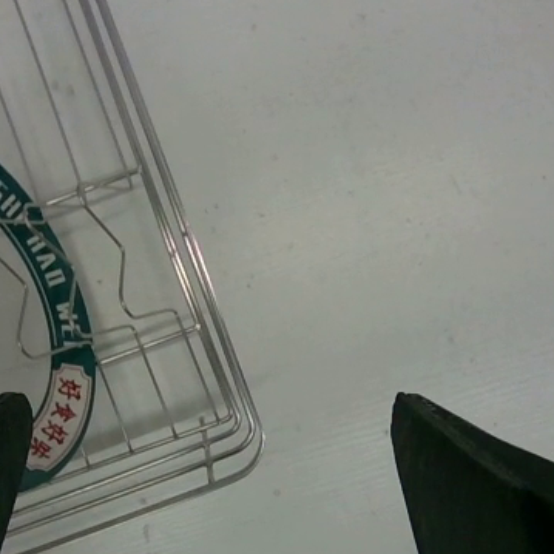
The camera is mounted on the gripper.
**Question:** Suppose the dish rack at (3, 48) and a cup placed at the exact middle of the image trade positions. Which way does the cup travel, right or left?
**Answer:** Left.

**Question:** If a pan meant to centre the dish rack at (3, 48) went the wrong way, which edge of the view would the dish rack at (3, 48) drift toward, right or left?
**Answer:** Left.

